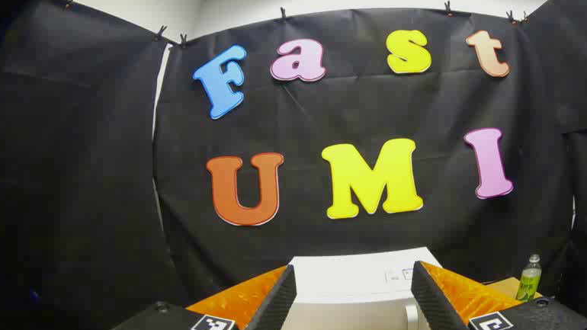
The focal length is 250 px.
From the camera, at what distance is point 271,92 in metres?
0.870

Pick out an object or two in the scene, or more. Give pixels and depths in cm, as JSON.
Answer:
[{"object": "white microwave oven", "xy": [351, 310], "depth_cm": 36.5}]

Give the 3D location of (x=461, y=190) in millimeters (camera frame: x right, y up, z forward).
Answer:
(552, -104, 666)

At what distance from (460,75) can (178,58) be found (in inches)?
48.88

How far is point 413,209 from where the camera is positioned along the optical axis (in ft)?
2.386

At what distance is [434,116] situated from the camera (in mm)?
728

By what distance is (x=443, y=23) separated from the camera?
736 millimetres

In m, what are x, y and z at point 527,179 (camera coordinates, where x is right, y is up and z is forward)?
(0.819, -0.066, 0.570)

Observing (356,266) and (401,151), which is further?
(401,151)

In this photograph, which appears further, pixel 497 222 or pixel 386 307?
pixel 497 222

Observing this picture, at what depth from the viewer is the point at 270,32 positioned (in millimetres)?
899

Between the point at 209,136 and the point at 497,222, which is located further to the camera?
the point at 209,136

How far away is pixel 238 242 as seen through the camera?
83.2cm

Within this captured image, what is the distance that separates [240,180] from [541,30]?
1.472 m

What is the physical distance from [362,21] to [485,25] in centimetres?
58.5

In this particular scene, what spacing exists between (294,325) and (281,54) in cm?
98.3

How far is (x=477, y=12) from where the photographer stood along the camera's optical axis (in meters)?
0.688

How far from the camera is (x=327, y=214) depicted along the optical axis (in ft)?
2.592
